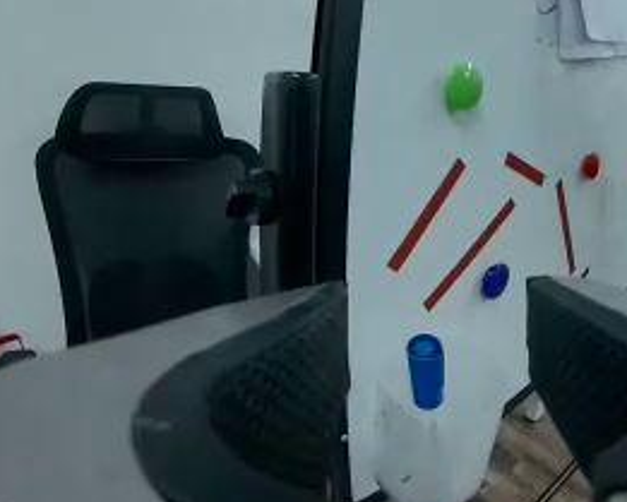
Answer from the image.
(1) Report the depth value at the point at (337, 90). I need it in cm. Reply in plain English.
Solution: The camera sees the point at (337, 90) at a depth of 16.1 cm.
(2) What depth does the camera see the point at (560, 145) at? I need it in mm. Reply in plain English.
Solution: The point at (560, 145) lies at roughly 261 mm from the camera.
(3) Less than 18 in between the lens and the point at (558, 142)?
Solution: Yes
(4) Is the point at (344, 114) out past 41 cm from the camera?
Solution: No
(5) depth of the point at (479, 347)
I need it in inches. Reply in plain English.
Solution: The point at (479, 347) lies at roughly 11.6 in from the camera.
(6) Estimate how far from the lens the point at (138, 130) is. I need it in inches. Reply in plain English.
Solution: Relative to the camera, the point at (138, 130) sits at a depth of 5.6 in.
